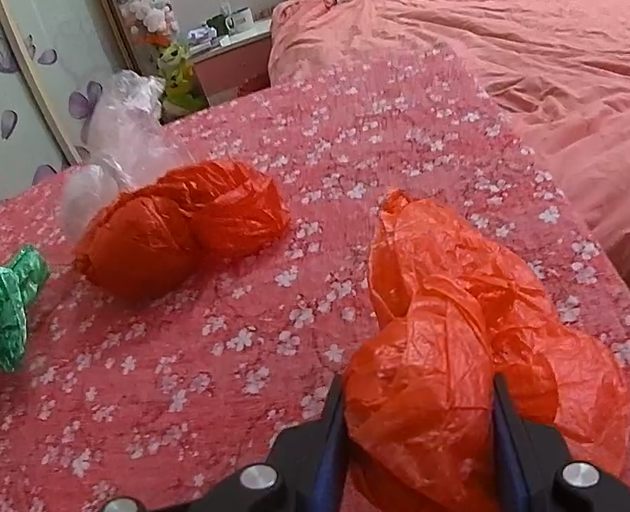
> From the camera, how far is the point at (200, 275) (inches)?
9.9
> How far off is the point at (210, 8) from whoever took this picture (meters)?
2.102
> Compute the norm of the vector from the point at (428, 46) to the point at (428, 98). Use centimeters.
95.4
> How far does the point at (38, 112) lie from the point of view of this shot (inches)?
59.6
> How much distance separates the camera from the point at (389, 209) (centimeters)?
16.4
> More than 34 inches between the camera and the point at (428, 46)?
yep
